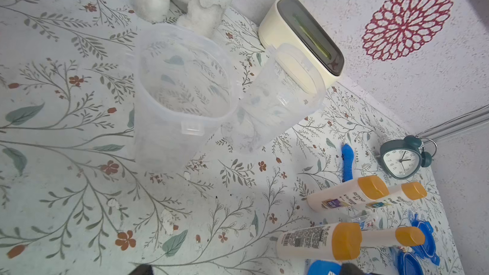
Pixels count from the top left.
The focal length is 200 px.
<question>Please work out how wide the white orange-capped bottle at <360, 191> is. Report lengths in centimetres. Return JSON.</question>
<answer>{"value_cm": 3.5}</answer>
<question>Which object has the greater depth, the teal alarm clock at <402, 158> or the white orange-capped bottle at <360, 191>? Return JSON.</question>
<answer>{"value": "teal alarm clock"}</answer>
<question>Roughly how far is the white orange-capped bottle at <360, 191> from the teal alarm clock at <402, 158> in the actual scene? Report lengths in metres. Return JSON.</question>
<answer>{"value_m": 0.312}</answer>
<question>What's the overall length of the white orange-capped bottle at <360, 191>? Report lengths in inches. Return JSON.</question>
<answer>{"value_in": 4.7}</answer>
